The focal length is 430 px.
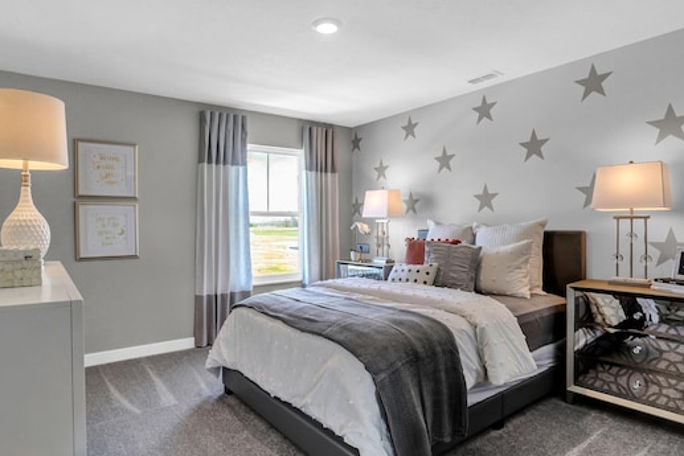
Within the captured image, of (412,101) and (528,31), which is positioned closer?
(528,31)

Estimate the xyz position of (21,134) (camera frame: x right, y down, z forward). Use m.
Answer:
(-1.24, -0.36, 1.65)

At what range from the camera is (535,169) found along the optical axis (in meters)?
3.45

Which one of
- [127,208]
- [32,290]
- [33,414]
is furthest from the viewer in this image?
[127,208]

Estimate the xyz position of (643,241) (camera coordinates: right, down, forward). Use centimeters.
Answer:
(201, 9, 287)

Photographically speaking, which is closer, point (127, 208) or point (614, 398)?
point (614, 398)

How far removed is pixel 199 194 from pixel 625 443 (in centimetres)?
373

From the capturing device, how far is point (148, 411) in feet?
8.86

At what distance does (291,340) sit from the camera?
227 cm

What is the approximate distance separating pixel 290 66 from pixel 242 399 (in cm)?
238

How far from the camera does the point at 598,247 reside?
3.09m

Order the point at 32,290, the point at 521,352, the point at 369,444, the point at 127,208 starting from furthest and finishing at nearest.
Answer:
the point at 127,208
the point at 521,352
the point at 369,444
the point at 32,290

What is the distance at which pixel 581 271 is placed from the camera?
10.2 feet

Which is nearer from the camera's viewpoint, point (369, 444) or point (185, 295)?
point (369, 444)

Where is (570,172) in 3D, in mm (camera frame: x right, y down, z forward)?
(1722, -418, 3237)

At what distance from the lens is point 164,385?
3.14 meters

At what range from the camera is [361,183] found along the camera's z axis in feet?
16.8

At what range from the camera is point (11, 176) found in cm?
332

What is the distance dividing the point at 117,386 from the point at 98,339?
0.70 meters

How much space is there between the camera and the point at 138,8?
2325 mm

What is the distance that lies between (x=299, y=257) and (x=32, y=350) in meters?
3.89

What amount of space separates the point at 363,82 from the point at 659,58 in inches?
80.3

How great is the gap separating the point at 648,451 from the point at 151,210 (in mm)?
3947
